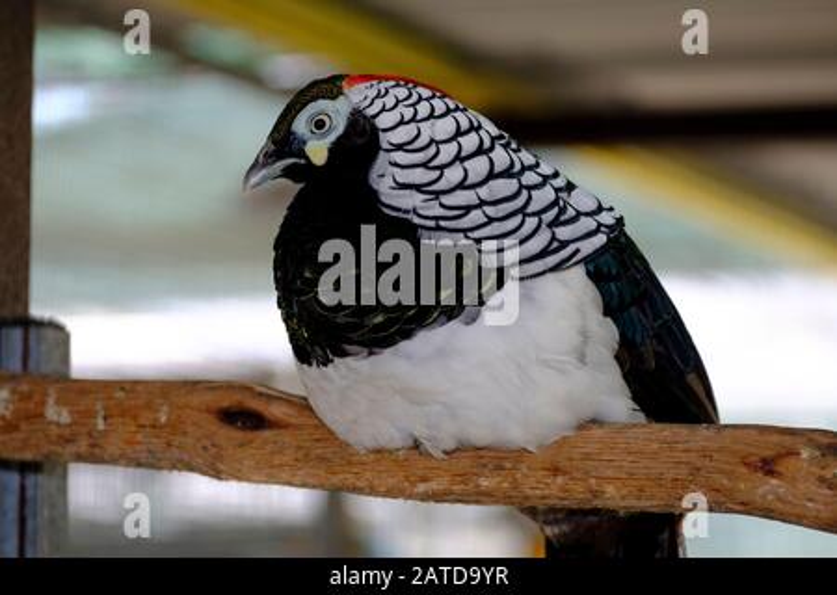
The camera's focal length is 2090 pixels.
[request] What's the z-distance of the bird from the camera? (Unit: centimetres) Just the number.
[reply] 101.6
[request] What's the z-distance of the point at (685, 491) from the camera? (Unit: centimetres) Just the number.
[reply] 104.2
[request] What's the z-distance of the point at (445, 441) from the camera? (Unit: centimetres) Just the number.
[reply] 105.4
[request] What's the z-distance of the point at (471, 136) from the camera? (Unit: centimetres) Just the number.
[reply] 103.3
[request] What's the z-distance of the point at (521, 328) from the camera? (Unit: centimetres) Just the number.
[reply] 102.1
